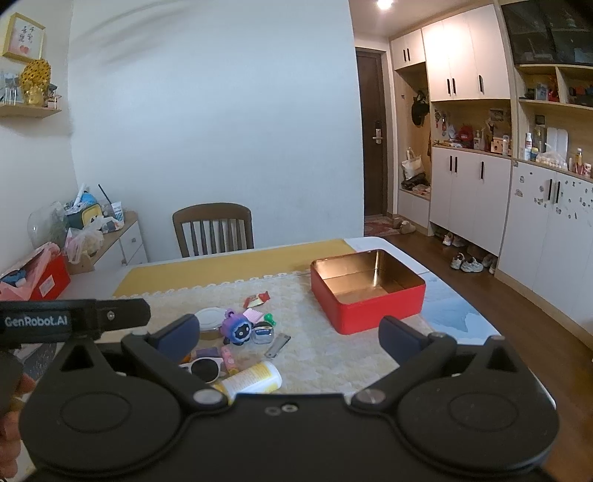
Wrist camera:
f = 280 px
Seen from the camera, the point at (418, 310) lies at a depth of 476 millimeters.
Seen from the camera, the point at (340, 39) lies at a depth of 1171 millimeters.
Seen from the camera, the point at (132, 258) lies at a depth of 1168 millimeters.
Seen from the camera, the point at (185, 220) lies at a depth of 1354 millimeters.
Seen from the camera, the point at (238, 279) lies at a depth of 660 millimeters.
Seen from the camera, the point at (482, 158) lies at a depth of 1741 millimeters.
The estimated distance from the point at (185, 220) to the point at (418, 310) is 1215 millimeters.
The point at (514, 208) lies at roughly 1516 millimeters from the camera.
